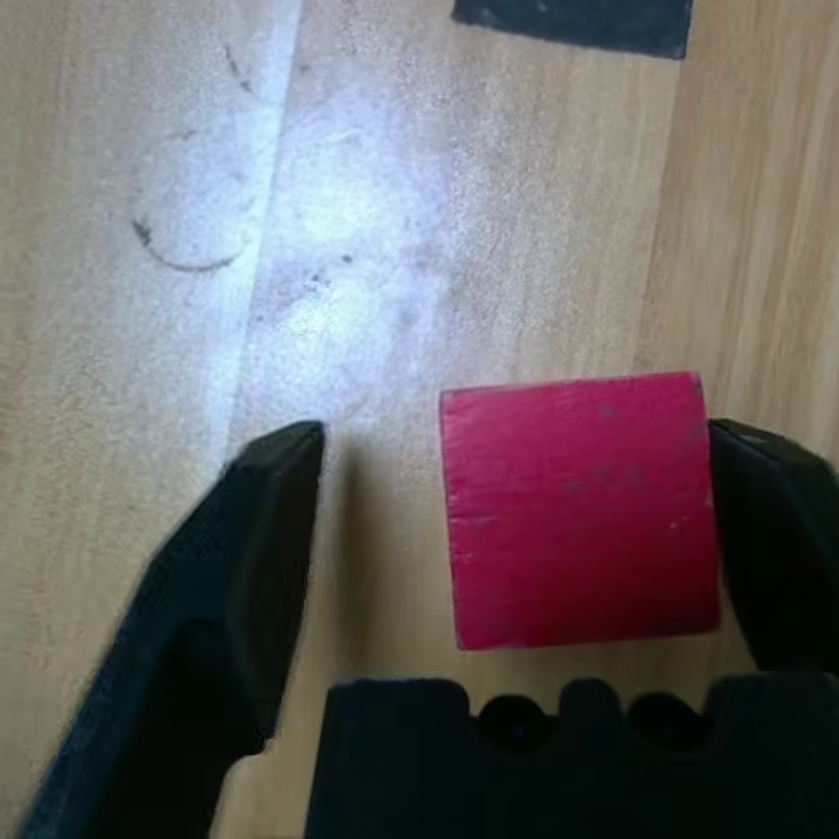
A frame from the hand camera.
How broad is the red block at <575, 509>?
Approximately 39 millimetres.
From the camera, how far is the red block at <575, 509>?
100 millimetres from the camera.
